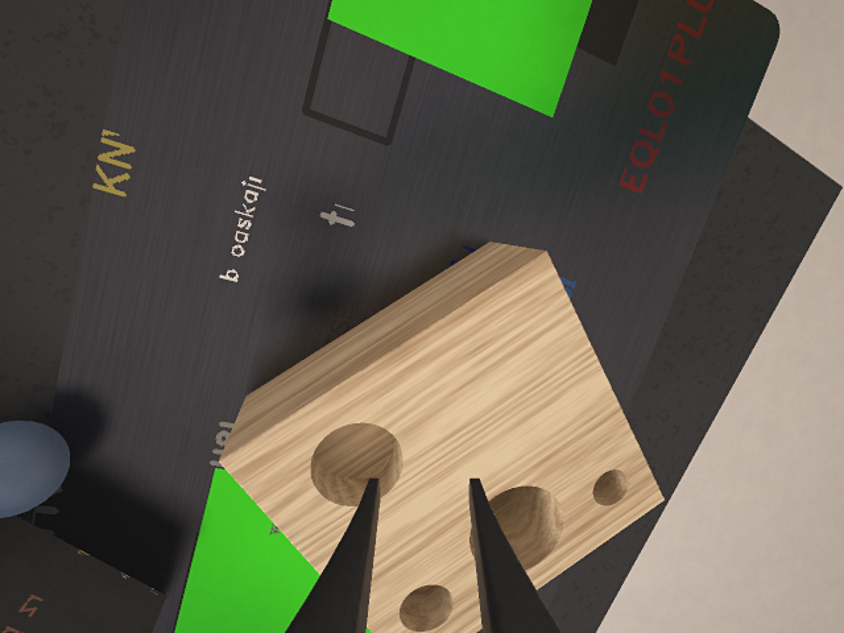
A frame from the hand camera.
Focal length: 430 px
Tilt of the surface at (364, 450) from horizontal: 0°
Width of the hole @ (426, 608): 2.6 centimetres
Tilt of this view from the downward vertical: 18°
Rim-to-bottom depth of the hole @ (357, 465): 2.1 centimetres
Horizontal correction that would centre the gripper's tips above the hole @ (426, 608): 10.9 centimetres
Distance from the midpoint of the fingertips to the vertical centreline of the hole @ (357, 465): 3.3 centimetres
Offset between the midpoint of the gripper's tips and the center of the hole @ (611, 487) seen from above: 12.2 centimetres
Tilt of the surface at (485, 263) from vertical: 0°
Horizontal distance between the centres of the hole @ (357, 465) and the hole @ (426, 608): 8.3 centimetres
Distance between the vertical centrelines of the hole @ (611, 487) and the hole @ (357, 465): 12.3 centimetres
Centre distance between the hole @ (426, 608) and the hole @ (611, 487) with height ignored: 10.4 centimetres
